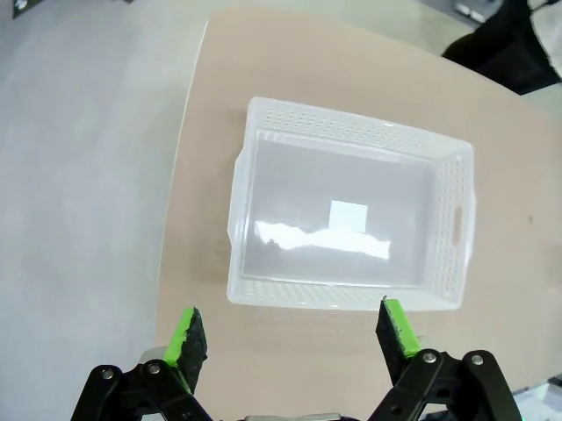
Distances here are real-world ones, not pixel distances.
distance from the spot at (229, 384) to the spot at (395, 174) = 35.9 centimeters
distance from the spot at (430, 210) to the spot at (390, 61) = 22.5 centimeters
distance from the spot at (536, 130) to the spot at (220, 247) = 60.2 centimeters
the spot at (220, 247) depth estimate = 37.8 centimeters
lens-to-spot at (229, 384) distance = 37.7 centimeters
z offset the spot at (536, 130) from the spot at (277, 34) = 6.6 centimeters
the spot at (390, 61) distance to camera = 41.0 centimeters
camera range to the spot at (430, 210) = 41.7 centimeters
